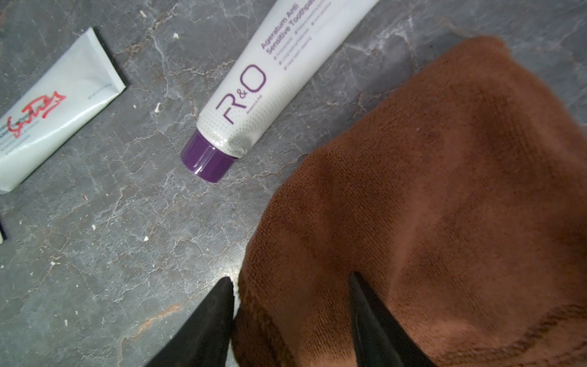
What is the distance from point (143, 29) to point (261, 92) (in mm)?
113

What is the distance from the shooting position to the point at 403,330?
0.213 ft

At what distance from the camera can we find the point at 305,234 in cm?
9.9

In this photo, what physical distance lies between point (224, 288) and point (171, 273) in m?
0.103

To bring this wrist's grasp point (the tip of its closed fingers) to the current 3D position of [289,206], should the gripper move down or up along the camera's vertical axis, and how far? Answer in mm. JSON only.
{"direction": "up", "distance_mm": 38}

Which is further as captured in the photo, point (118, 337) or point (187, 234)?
point (118, 337)

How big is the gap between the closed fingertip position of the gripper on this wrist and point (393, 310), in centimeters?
5.3

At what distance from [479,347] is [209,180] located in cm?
16.4

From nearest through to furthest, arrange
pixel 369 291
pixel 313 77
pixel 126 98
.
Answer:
pixel 369 291, pixel 313 77, pixel 126 98

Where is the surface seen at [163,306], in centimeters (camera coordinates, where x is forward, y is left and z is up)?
(16.7, 10.2, -9.7)

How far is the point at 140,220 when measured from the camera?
163mm

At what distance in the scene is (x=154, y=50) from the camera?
14.5 centimetres

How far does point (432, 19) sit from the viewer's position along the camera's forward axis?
0.361 feet

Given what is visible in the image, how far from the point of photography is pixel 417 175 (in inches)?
3.88

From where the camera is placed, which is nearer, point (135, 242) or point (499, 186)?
point (499, 186)

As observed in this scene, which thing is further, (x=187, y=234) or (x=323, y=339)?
(x=187, y=234)

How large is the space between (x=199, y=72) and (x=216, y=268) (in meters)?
0.130

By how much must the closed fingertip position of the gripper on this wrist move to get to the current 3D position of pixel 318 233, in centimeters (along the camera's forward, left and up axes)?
(0.5, -1.4, 2.6)

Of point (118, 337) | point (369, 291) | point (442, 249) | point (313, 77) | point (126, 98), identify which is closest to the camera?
point (369, 291)

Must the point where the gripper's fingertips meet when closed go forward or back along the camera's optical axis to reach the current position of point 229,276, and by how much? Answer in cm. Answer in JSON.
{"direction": "forward", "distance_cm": 5.6}

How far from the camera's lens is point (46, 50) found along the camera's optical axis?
0.165 meters

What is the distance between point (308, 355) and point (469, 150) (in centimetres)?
11.4

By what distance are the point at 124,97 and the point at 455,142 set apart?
8.43 inches

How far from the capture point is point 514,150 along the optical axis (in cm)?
9.1

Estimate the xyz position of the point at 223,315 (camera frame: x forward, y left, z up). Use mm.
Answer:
(81, 26, -50)

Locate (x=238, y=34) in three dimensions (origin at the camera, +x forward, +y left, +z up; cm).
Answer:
(13.1, 3.2, 8.6)

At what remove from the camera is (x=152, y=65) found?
0.146m
